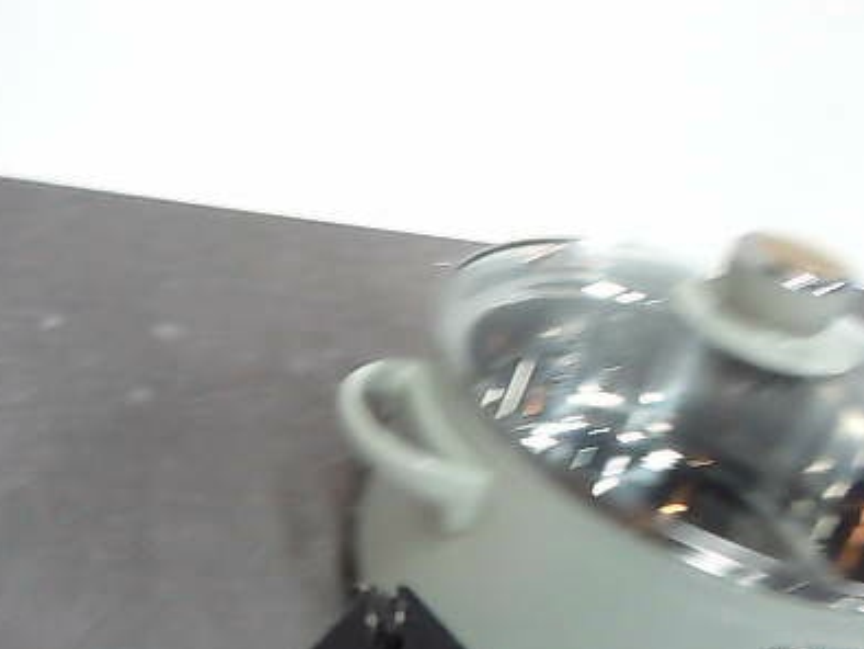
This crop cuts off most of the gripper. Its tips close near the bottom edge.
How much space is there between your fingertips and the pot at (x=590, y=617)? Around 197 mm to the pot.
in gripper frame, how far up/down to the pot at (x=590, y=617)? Go 97 mm down.
